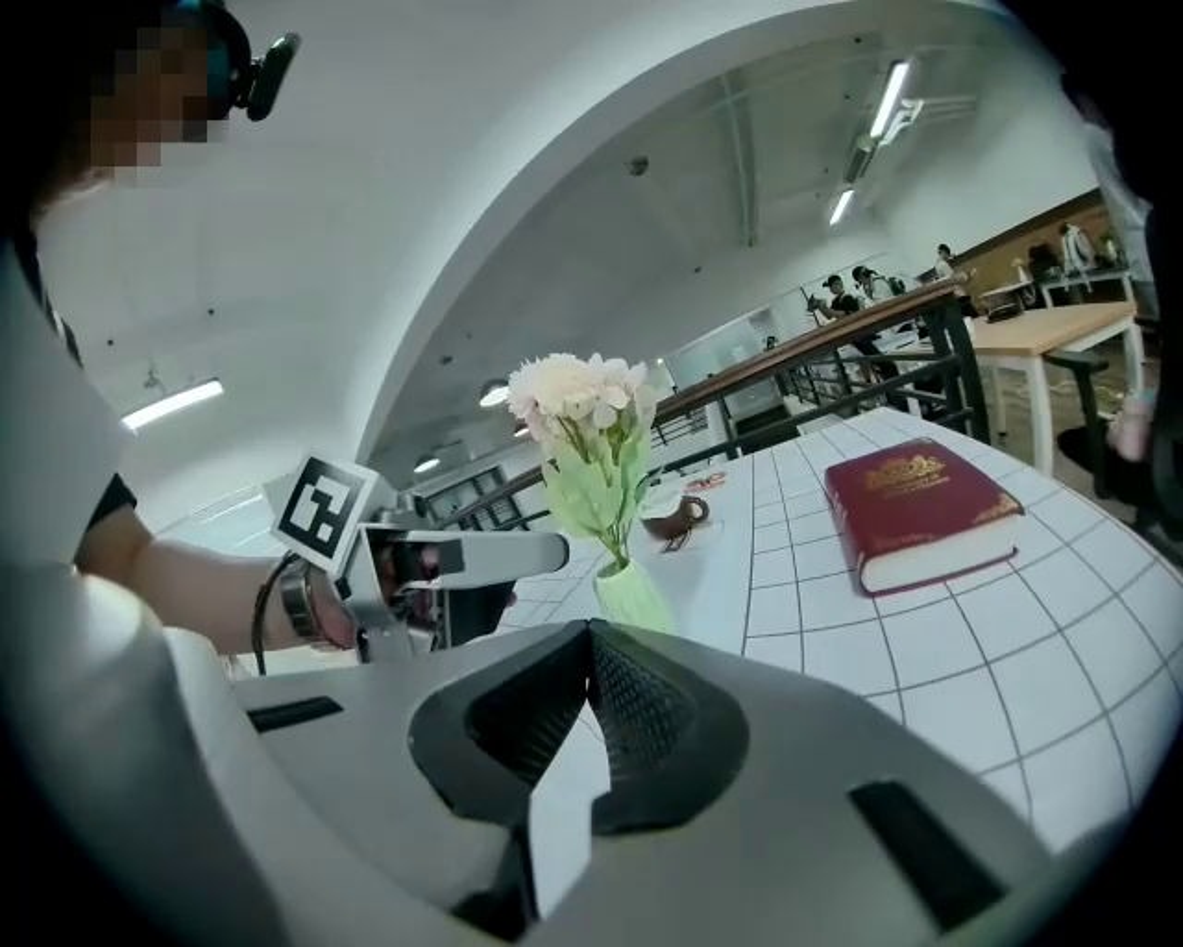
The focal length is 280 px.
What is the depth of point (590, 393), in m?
0.183
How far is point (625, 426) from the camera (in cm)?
20.0
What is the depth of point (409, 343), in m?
1.548
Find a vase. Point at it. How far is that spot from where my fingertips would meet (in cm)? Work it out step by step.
Where the fingertips would meet: pixel (574, 608), depth: about 10.7 cm
Vase: pixel (631, 596), depth: about 19.3 cm
Forward = object depth - fingertip depth = 19.3 - 10.7 = 8.6 cm
Right of the fingertips: about 3.6 cm
Down from the fingertips: about 3.3 cm
Total distance = sqrt(forward^2 + right^2 + down^2) = sqrt(8.6^2 + 3.6^2 + 3.3^2) = 9.9 cm
